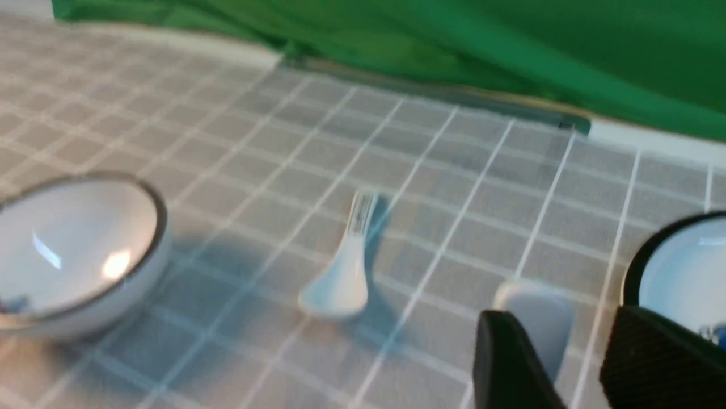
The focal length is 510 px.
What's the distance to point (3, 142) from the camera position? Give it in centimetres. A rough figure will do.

44cm

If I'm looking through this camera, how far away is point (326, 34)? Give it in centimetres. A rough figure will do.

50cm

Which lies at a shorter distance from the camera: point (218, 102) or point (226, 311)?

point (226, 311)

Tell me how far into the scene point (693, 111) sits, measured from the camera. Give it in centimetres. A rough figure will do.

39cm

